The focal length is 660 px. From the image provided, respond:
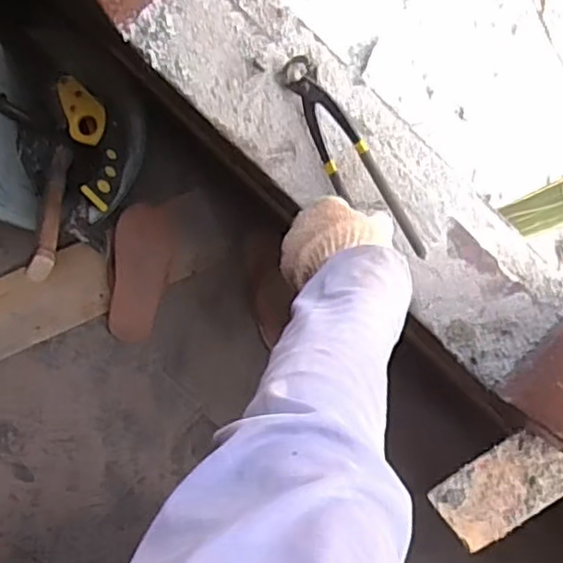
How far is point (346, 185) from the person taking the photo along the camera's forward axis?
2.121ft

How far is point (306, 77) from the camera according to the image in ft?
2.041

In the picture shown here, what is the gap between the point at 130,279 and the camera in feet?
3.461

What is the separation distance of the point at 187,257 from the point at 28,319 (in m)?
0.282

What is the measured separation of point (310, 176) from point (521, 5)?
4.883 ft

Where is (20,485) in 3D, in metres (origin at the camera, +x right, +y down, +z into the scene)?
(-0.450, 0.352, 1.098)

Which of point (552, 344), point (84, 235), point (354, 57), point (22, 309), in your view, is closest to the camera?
point (552, 344)

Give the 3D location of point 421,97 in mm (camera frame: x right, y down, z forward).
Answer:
(374, -493, 1847)

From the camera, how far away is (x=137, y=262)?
1047 millimetres

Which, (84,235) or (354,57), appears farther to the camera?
(354,57)

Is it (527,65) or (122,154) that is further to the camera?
(527,65)

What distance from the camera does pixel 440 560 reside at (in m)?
1.180

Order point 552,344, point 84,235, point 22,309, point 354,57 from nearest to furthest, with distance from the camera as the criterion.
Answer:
point 552,344 < point 84,235 < point 22,309 < point 354,57

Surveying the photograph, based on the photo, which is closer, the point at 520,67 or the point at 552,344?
the point at 552,344

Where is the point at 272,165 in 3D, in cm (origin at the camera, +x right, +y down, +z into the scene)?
(-0.9, -11.2, 65.1)

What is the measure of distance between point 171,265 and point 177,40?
480 mm

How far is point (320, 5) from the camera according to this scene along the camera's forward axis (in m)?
1.796

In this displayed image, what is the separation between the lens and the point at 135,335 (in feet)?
3.549

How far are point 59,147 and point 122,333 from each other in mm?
308

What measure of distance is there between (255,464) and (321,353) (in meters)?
0.094

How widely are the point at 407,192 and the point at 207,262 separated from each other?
1.658 ft

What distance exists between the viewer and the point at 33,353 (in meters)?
1.070

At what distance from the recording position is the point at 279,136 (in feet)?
2.129
